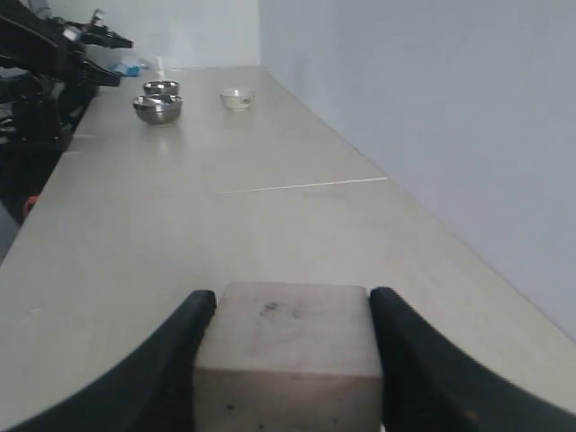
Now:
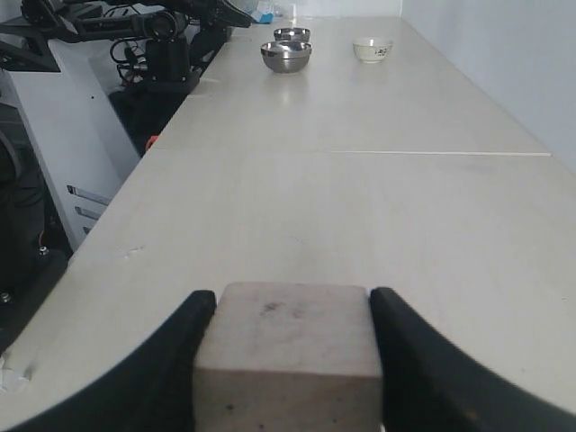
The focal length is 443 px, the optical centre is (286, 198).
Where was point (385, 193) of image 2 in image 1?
[263, 223]
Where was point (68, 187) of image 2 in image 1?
out of view
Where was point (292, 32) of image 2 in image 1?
[161, 85]
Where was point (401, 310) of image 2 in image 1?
on the gripper
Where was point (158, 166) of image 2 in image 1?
[44, 225]
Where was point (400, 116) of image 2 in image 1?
[268, 156]
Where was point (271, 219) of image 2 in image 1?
[165, 259]
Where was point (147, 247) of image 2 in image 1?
[46, 304]
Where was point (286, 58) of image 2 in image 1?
[159, 111]
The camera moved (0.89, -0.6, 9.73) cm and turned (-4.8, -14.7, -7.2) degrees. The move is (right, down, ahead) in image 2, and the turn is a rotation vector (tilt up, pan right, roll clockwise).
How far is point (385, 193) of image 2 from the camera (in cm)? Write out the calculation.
In image 1: (263, 223)
Lens distortion: small
Without the rotation = (263, 223) rotated by (4.8, 14.7, 7.2) degrees = (377, 190)
Shift in x = 377 − 385 = -8 px, too small to triangulate
Estimated depth ≈ 64.4 cm
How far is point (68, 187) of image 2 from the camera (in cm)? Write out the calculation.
In image 1: out of view, so can't triangulate
Estimated depth ≈ 128.4 cm
